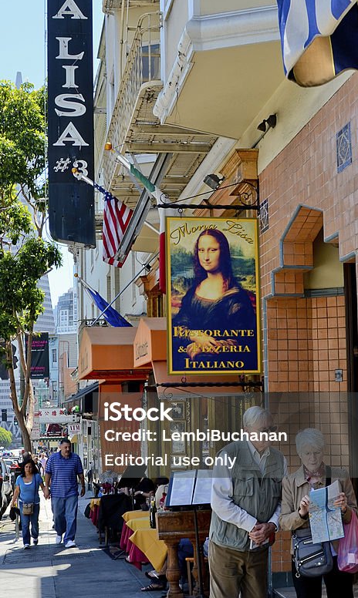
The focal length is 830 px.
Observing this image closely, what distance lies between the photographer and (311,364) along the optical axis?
914cm

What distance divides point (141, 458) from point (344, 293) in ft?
9.05

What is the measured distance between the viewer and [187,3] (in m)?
8.34

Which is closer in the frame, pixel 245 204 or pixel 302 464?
pixel 302 464

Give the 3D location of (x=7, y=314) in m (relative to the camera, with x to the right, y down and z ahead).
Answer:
(-4.54, 0.42, 21.97)

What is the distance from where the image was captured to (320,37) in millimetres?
3792

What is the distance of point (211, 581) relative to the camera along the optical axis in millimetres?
6224

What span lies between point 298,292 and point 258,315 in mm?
512

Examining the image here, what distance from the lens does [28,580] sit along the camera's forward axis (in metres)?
11.1

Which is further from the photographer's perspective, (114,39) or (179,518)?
(114,39)

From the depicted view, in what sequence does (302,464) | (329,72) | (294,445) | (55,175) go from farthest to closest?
1. (55,175)
2. (294,445)
3. (302,464)
4. (329,72)

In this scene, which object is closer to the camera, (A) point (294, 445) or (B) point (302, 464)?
(B) point (302, 464)

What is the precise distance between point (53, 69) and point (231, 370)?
8.38 m

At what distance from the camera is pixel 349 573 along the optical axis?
5.79 m

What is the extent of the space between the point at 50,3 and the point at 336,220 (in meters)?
10.2

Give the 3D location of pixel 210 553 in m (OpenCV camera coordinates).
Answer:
(0.24, 1.92, 6.25)

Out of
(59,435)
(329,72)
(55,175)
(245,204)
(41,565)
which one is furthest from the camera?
(59,435)

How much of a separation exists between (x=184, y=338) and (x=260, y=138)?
2493 mm

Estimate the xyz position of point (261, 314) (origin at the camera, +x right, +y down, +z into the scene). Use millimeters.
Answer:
(908, 166, 9200)

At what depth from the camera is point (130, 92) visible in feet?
36.4

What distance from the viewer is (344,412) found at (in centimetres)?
816

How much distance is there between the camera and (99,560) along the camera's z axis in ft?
41.0

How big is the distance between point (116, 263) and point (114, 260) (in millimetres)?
1689
